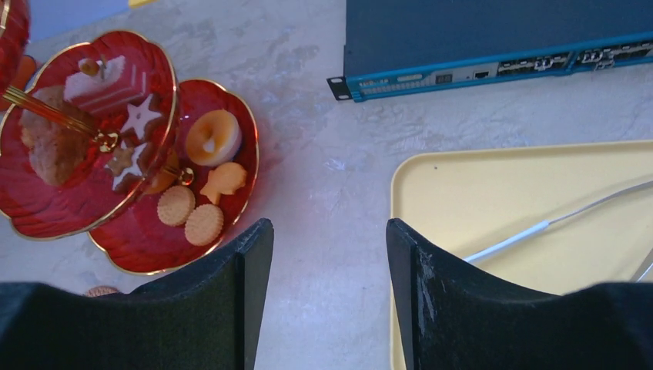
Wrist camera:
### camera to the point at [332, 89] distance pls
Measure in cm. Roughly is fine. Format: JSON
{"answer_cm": 36}

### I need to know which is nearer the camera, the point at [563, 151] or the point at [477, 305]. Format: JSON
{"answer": "point at [477, 305]"}

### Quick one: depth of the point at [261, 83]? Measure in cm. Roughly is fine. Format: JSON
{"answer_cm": 43}

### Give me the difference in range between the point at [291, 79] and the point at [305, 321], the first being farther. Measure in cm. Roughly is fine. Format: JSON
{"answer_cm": 9}

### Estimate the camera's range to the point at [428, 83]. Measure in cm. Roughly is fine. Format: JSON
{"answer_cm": 34}

